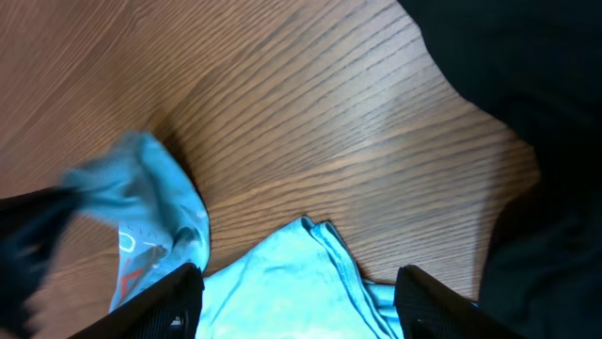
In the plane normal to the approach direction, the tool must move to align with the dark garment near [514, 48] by 0.127 metres to the right and 0.061 metres up.
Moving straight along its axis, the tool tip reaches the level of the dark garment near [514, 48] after 0.121 metres.
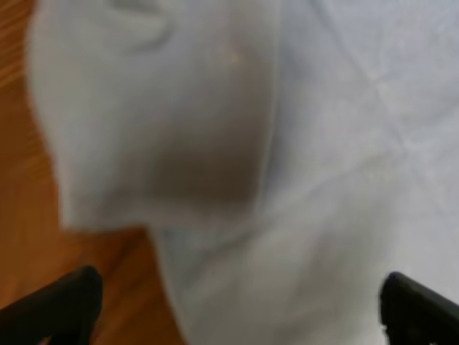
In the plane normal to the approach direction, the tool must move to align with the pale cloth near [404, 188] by 0.077 metres to the right and 0.002 metres up.
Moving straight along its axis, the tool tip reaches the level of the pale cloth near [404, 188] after 0.057 metres.
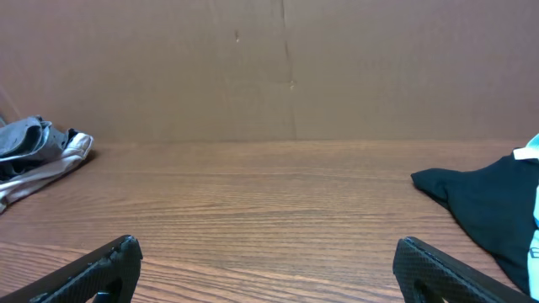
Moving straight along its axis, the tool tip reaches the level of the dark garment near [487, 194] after 0.228 metres.
